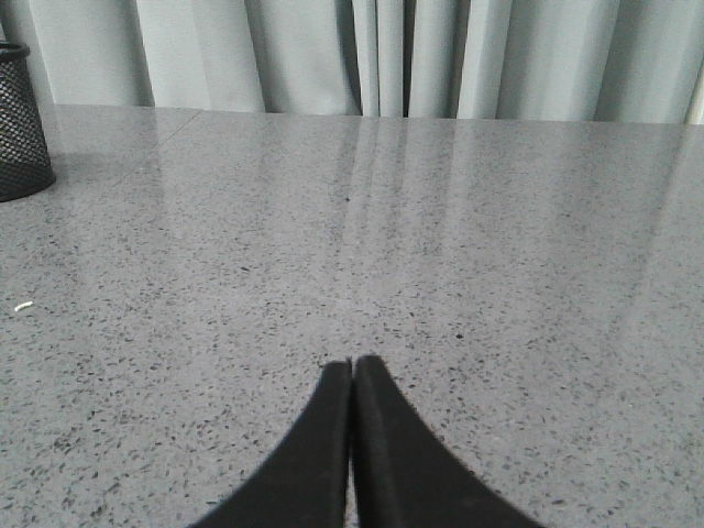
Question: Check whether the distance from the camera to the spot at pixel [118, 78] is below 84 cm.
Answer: Yes

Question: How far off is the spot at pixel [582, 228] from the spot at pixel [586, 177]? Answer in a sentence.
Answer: My estimate is 10.8 cm.

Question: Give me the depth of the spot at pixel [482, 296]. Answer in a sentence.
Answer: Its depth is about 29.0 cm.

